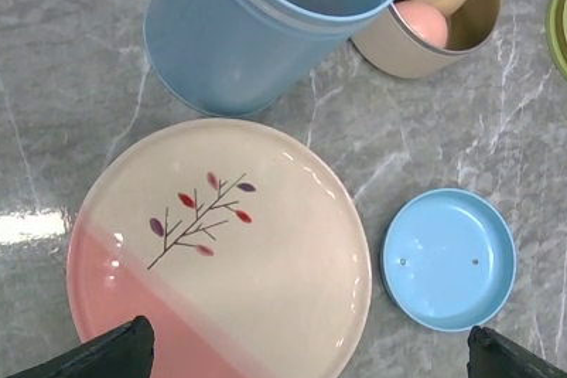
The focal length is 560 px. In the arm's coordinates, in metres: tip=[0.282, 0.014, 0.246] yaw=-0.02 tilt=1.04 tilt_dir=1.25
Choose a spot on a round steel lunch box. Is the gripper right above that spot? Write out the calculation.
Round steel lunch box: pixel (491, 14)
Where the gripper would land: (156, 324)
Error right in the picture ≈ 0.231 m
Error up in the picture ≈ 0.243 m
Picture right, in the arm's axes = (cos(yaw), sin(yaw)) = (cos(-0.02), sin(-0.02)) = (1.000, -0.020)
Picture up, in the arm's axes = (-sin(yaw), cos(yaw)) = (0.020, 1.000)
Move = error right * picture right + error up * picture up = 0.231 * (1.000, -0.020) + 0.243 * (0.020, 1.000) = (0.236, 0.238) m
New position = tip + move = (0.282, 0.014) + (0.236, 0.238) = (0.518, 0.252) m
Length of the move = sqrt(0.236^2 + 0.238^2) = 0.335 m
Lined up (within 0.02 m)? 0.335 >= 0.02, so no
